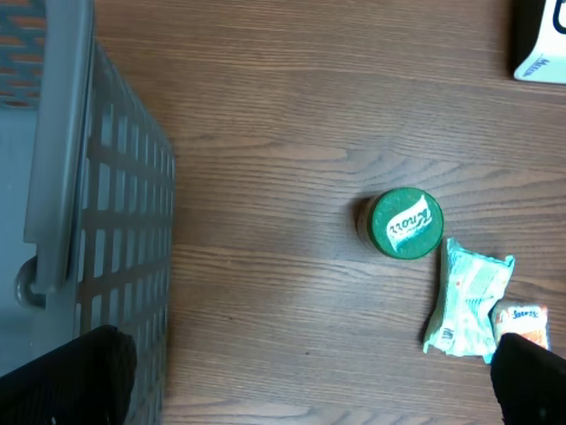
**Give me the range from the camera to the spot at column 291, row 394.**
16.4 inches

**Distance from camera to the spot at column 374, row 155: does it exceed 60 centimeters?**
No

